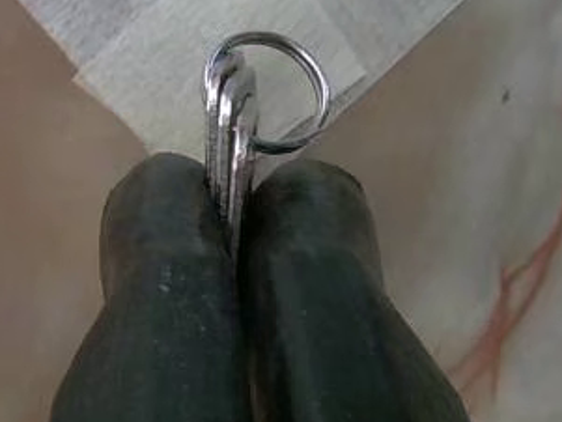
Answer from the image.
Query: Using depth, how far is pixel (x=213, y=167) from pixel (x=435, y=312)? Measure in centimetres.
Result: approx. 6 centimetres
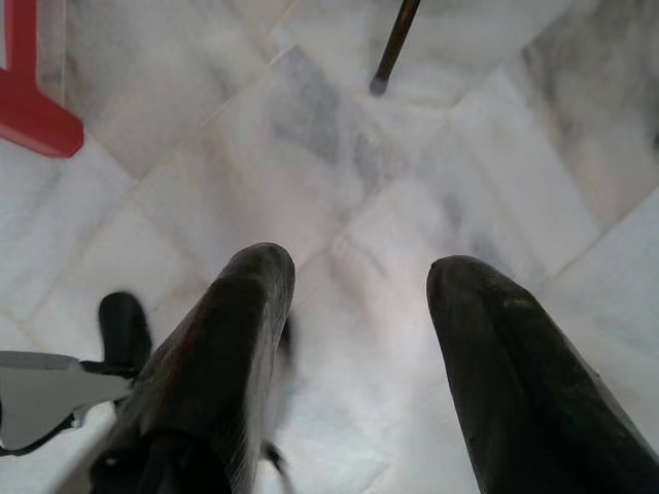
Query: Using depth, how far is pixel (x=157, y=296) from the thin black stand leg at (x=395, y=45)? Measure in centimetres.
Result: approx. 51 centimetres
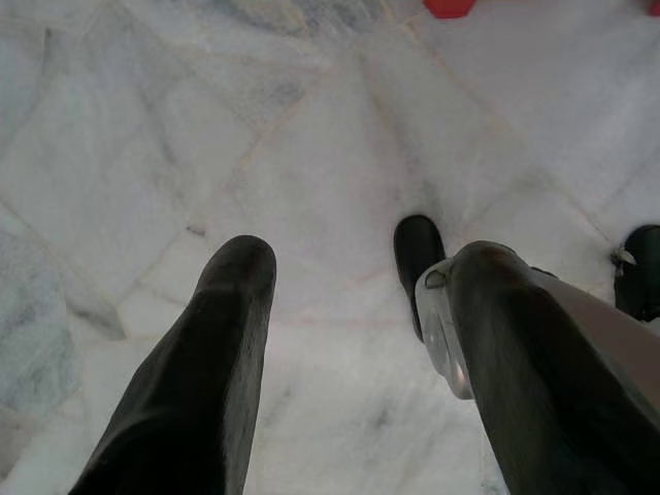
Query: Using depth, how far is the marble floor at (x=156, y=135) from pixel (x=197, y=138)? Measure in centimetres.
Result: approx. 7 centimetres
